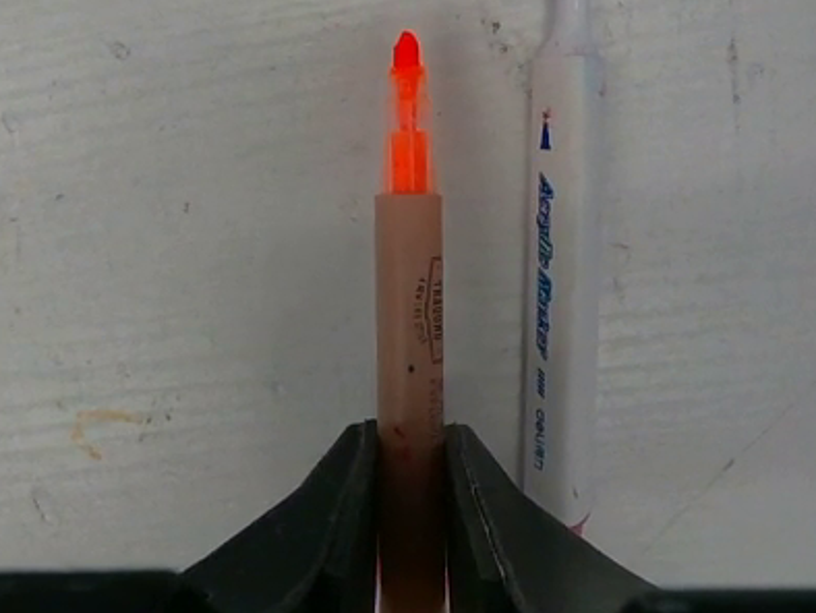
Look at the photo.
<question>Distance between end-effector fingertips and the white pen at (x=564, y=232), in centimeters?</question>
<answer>The distance separating the white pen at (x=564, y=232) from the fingertips is 4.2cm.</answer>
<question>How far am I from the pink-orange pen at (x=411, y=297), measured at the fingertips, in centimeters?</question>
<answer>The pink-orange pen at (x=411, y=297) lies roughly 2.7cm from the fingertips.</answer>
